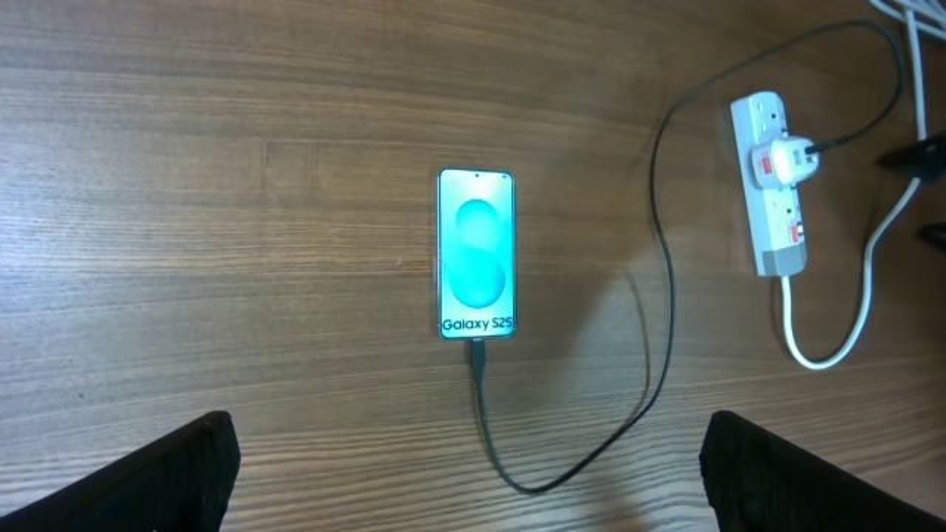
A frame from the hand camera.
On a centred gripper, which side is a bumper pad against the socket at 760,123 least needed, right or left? Left.
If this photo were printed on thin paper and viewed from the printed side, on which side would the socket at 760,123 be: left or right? Right.
